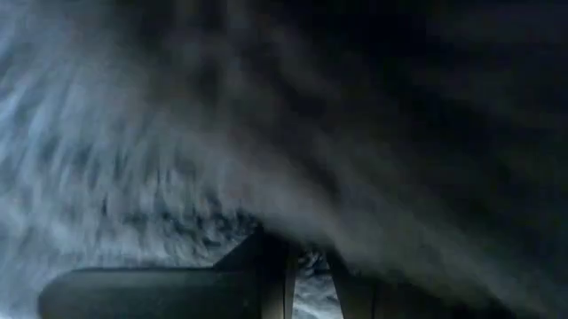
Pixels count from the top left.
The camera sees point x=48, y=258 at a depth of 8.9 centimetres.
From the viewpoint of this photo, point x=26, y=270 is 8.7 centimetres away.
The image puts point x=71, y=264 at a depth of 9.1 centimetres.
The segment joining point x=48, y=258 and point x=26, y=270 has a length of 0.6 centimetres.
